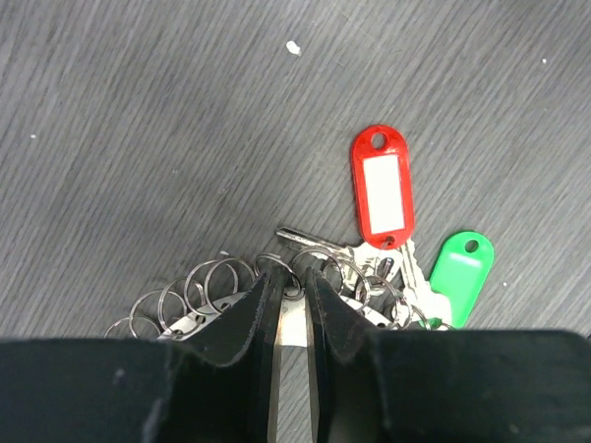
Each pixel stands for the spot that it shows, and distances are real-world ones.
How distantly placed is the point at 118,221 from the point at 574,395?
14.7 cm

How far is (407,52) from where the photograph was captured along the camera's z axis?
0.140m

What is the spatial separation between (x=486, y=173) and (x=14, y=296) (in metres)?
0.193

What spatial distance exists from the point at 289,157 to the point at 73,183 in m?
0.080

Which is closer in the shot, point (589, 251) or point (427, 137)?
point (427, 137)

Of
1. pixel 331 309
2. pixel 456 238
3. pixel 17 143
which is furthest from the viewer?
pixel 456 238

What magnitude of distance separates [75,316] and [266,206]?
0.089 metres

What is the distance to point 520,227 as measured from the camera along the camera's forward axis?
0.163m

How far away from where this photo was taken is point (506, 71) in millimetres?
145

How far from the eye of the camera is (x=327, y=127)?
14.4 centimetres

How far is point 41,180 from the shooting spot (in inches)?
5.50

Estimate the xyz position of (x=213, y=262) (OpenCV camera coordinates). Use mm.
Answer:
(-32, 16, 154)

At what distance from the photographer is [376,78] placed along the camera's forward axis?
141 millimetres

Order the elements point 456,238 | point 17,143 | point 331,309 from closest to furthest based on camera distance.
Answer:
point 331,309 → point 17,143 → point 456,238

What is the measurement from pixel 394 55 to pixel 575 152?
87mm

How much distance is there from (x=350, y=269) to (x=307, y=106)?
0.067m

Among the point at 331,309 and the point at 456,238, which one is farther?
the point at 456,238

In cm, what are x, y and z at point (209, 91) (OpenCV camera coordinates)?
(-3.0, -4.6, 13.7)

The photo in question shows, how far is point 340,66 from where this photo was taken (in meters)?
0.139

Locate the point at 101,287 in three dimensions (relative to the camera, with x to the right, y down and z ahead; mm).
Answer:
(-76, 26, 152)

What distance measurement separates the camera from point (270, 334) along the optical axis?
9.9cm

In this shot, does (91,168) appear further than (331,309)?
Yes

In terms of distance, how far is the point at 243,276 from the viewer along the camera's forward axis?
0.157 m
